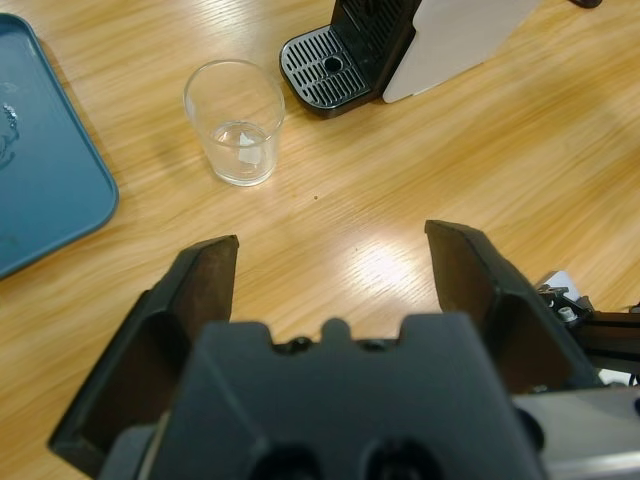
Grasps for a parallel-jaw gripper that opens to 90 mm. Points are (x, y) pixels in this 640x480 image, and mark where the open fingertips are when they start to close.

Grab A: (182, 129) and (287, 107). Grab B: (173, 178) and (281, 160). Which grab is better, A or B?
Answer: A

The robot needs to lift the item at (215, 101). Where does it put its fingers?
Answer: [[179, 117], [290, 114]]

